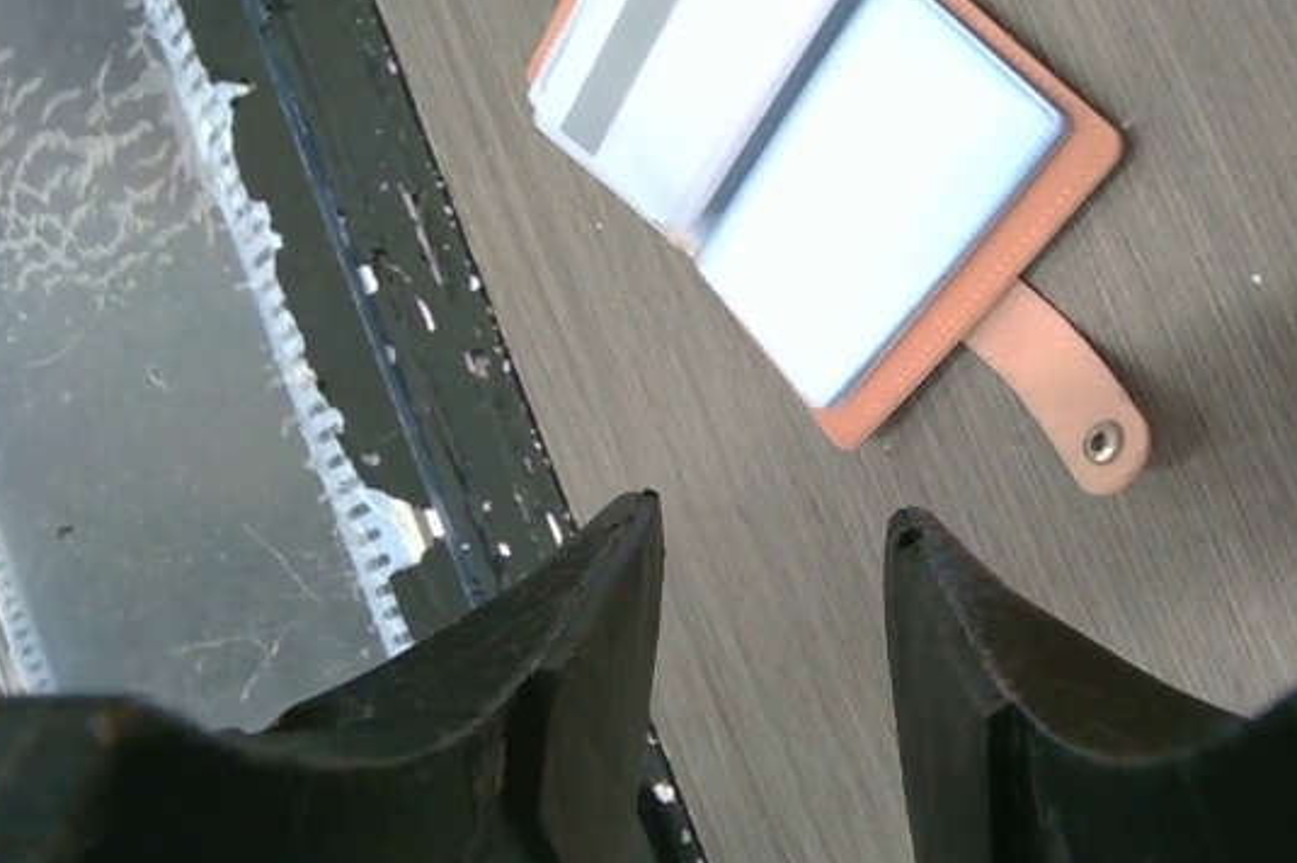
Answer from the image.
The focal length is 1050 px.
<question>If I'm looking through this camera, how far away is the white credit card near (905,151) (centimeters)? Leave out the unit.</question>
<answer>25.3</answer>
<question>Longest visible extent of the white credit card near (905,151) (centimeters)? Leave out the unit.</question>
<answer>9.5</answer>
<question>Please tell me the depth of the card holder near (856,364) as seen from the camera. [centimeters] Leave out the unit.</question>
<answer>26.8</answer>
